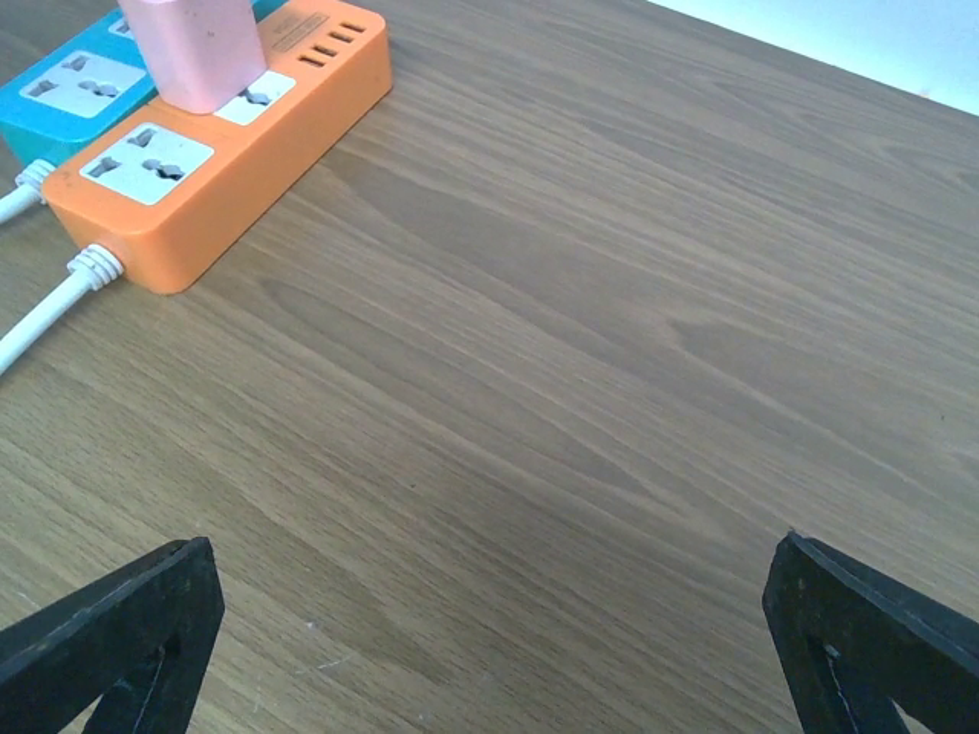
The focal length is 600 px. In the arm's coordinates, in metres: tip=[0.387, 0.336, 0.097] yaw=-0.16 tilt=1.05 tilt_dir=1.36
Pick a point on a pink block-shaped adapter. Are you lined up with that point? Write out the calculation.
Pink block-shaped adapter: pixel (190, 48)
Where the gripper would land if lowered vertically: (473, 654)
Gap right in the image ≈ -0.104 m
Gap up in the image ≈ 0.185 m
Image right, in the arm's axes = (cos(yaw), sin(yaw)) = (cos(-0.16), sin(-0.16)) = (0.987, -0.159)
Image up, in the arm's axes = (-sin(yaw), cos(yaw)) = (0.159, 0.987)
Move = gap right × image right + gap up × image up = -0.104 × (0.987, -0.159) + 0.185 × (0.159, 0.987) = (-0.073, 0.199) m
Goal = tip + move = (0.387, 0.336) + (-0.073, 0.199) = (0.314, 0.535) m
Length of the move = √((-0.073)² + 0.199²) = 0.212 m
Lined up (within 0.02 m)? 0.212 ≥ 0.02, so no
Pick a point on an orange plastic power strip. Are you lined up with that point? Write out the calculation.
Orange plastic power strip: pixel (283, 129)
Where the gripper would land if lowered vertically: (473, 654)
Gap right in the image ≈ -0.077 m
Gap up in the image ≈ 0.183 m
Image right, in the arm's axes = (cos(yaw), sin(yaw)) = (cos(-0.16), sin(-0.16)) = (0.987, -0.159)
Image up, in the arm's axes = (-sin(yaw), cos(yaw)) = (0.159, 0.987)
Move = gap right × image right + gap up × image up = -0.077 × (0.987, -0.159) + 0.183 × (0.159, 0.987) = (-0.047, 0.193) m
Goal = tip + move = (0.387, 0.336) + (-0.047, 0.193) = (0.340, 0.529) m
Length of the move = √((-0.047)² + 0.193²) = 0.199 m
Lined up (within 0.02 m)? 0.199 ≥ 0.02, so no
